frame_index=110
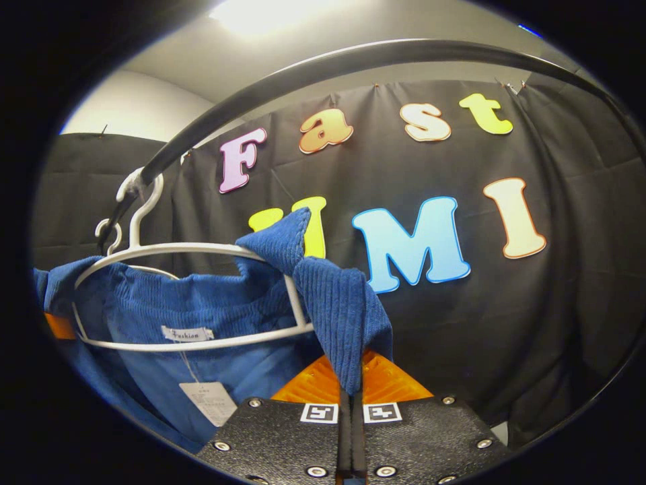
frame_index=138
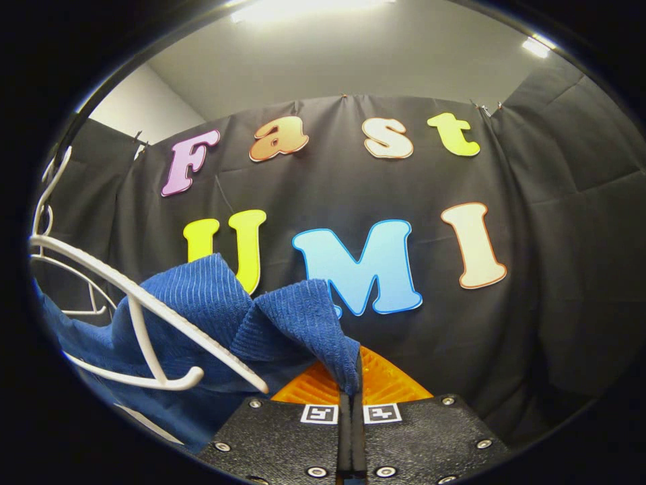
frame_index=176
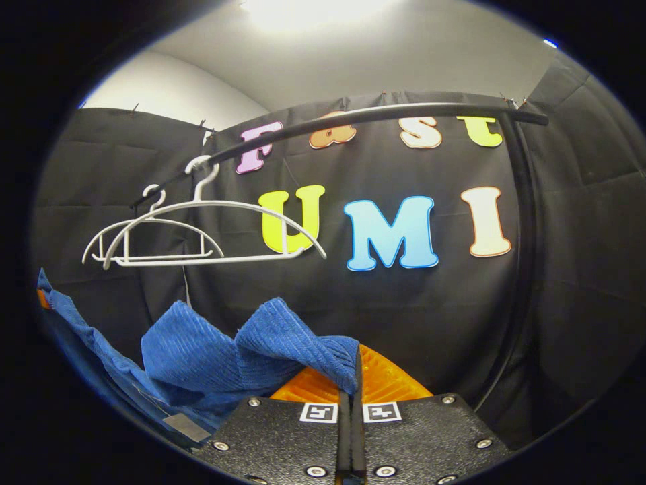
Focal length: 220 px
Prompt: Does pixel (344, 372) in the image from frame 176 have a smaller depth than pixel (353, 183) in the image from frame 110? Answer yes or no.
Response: yes

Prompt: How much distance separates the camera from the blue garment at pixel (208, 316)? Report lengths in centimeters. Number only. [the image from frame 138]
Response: 11.9

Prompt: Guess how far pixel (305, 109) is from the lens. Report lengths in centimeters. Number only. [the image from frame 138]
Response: 75.9

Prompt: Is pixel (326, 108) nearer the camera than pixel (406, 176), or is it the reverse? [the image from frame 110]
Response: pixel (406, 176)

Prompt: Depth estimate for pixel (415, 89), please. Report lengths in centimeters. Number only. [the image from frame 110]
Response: 66.4

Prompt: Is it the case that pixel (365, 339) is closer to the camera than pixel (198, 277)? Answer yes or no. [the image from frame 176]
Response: yes

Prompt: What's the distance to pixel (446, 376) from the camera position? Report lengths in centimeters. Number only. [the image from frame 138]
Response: 45.7

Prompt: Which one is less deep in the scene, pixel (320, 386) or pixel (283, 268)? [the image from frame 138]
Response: pixel (320, 386)

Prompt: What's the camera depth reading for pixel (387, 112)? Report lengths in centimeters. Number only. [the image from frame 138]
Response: 71.9

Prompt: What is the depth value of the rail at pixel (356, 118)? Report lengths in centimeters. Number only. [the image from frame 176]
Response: 18.4

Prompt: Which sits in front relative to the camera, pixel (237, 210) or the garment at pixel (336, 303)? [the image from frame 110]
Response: garment at pixel (336, 303)

